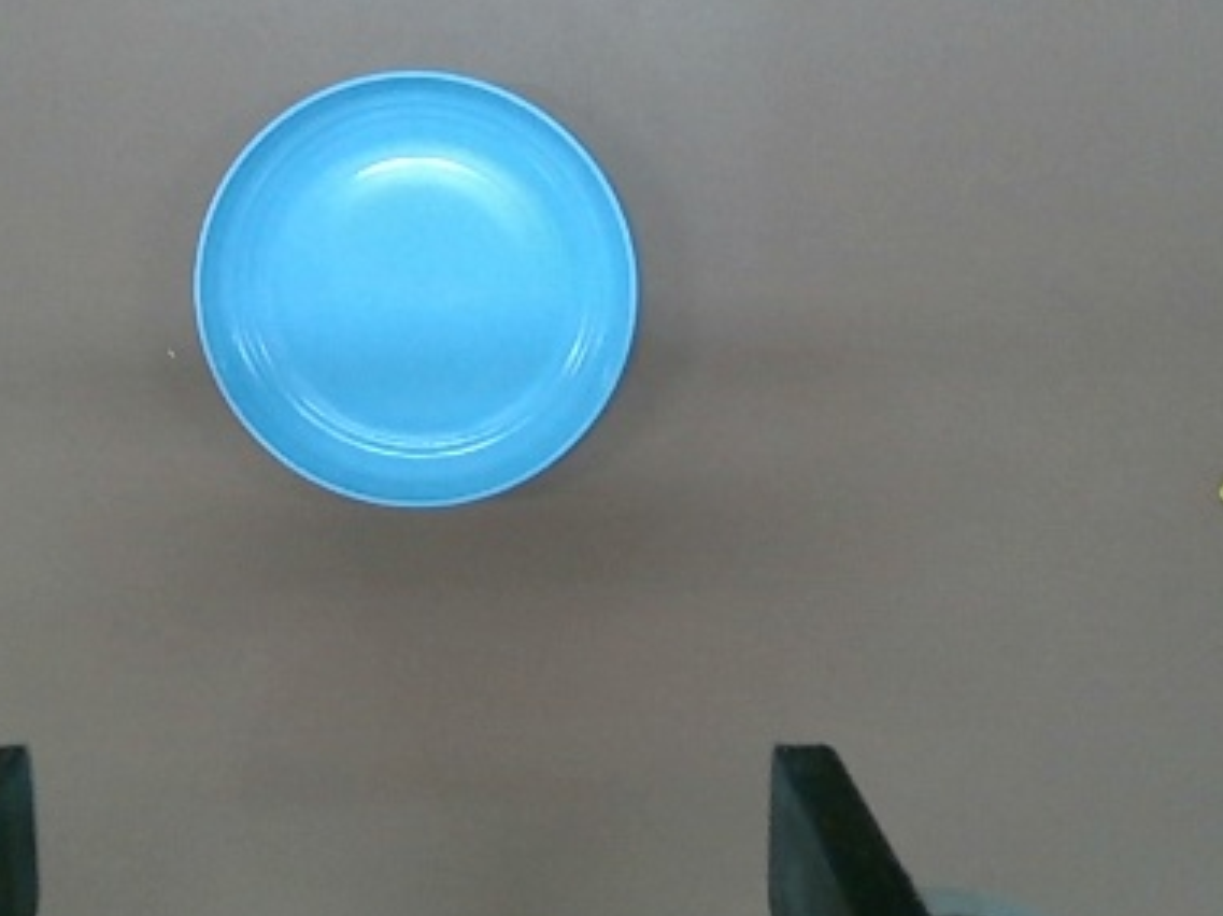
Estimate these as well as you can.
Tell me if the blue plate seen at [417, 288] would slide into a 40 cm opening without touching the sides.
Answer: yes
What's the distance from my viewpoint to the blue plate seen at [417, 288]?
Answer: 0.57 m
